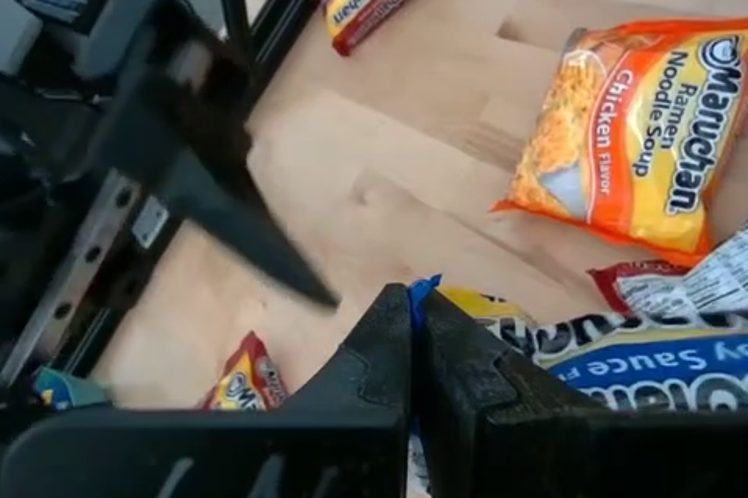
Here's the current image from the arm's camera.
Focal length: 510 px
The real width of the orange-silver packet at (648, 99) is roughly ten centimetres.
The orange-silver packet at (648, 99) lies at roughly twenty-seven centimetres from the camera.
